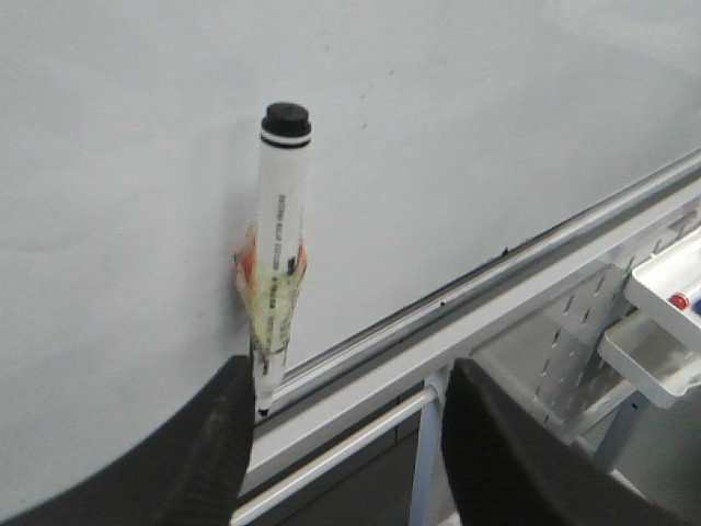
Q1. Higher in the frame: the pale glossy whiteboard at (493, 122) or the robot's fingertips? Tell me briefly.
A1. In the frame, the pale glossy whiteboard at (493, 122) appears higher than the robot's fingertips.

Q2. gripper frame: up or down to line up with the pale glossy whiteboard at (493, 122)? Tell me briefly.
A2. Move up.

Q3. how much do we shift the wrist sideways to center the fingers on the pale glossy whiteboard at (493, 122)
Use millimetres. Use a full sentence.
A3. The left/right displacement of the pale glossy whiteboard at (493, 122) relative to the tool tip is 67 mm right.

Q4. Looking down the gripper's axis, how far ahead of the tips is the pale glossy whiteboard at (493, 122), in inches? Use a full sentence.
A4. The pale glossy whiteboard at (493, 122) lies ahead of the gripper tips, along the gripper axis, by 6.0 in.

